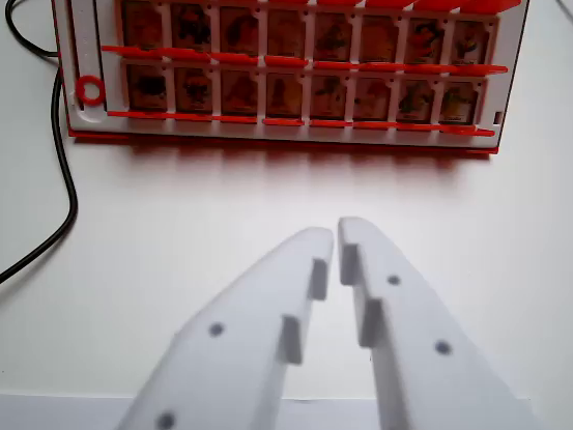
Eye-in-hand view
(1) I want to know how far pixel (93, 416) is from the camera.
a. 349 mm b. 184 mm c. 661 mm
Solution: b
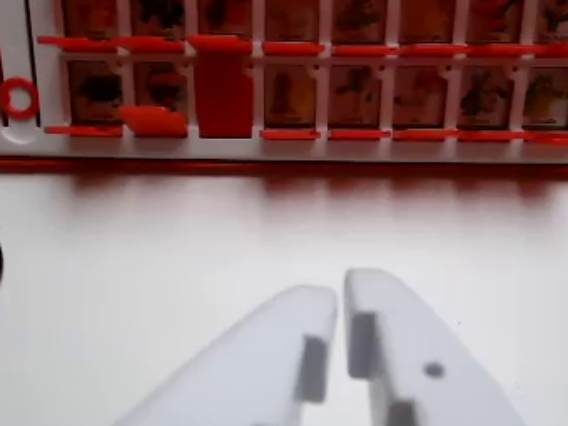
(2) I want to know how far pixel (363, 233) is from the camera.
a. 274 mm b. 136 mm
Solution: a
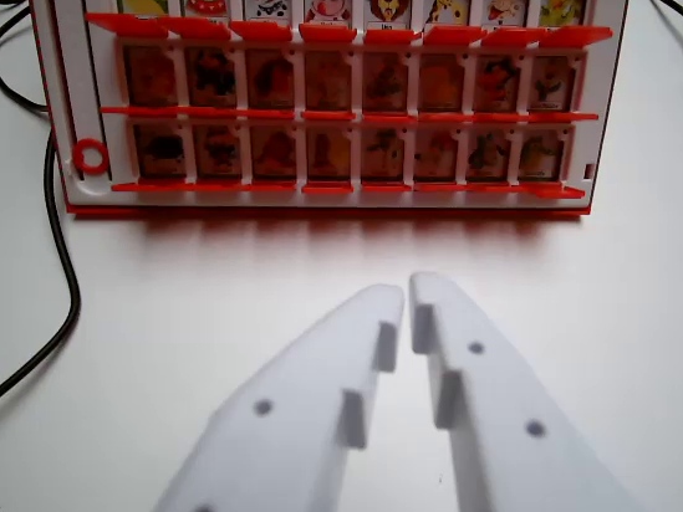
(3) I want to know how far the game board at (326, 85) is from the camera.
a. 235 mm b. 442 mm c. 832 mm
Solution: a
